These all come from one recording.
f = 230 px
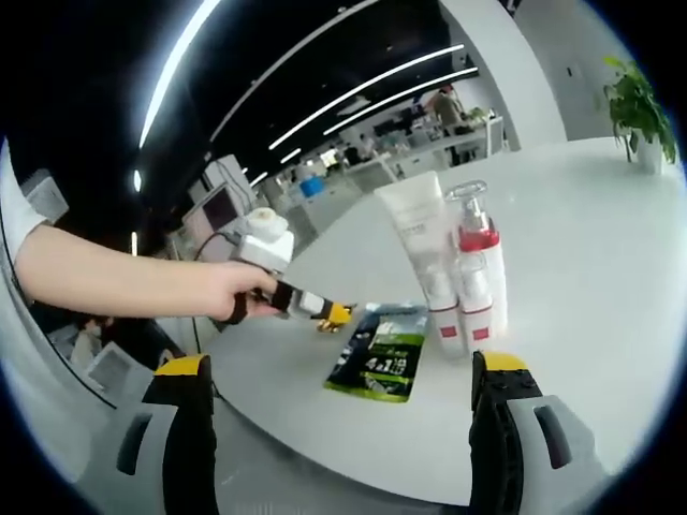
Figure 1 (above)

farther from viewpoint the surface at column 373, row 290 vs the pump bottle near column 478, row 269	the surface at column 373, row 290
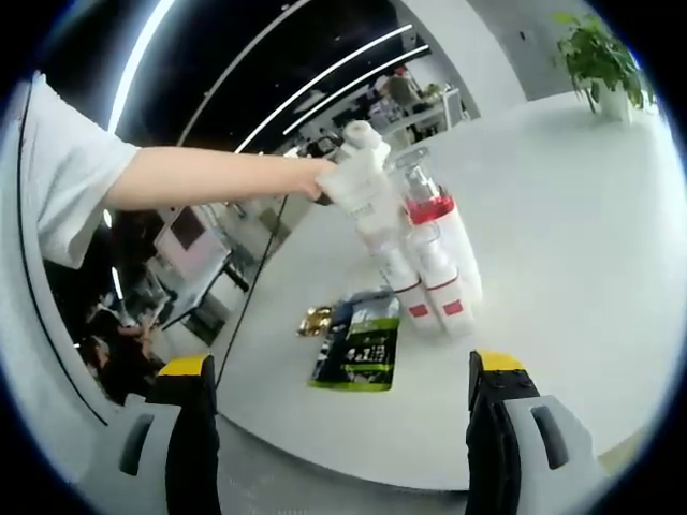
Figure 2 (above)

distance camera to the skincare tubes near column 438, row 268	15 centimeters
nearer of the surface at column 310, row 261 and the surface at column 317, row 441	the surface at column 317, row 441
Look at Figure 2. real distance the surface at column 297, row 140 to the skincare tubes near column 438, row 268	497 centimeters
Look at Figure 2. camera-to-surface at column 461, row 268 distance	18 centimeters
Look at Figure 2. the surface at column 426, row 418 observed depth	15 centimeters
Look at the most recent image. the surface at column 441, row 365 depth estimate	18 centimeters
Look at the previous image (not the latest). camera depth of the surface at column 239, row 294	25 centimeters
